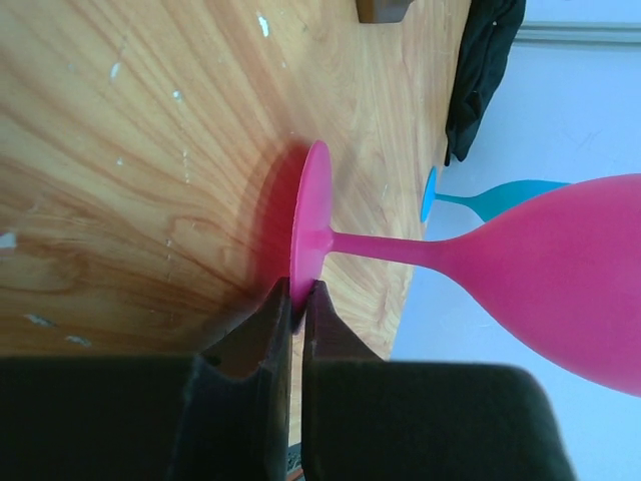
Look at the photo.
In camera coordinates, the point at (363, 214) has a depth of 24.9 centimetres.
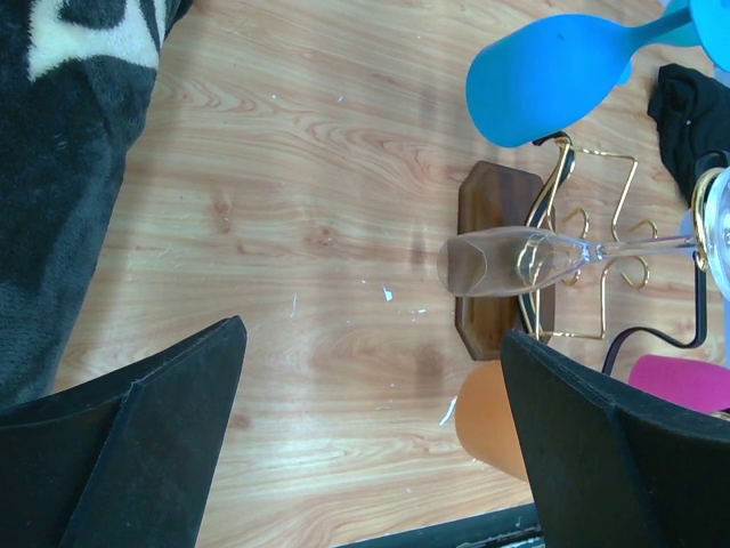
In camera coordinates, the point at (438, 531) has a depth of 44.3 centimetres.
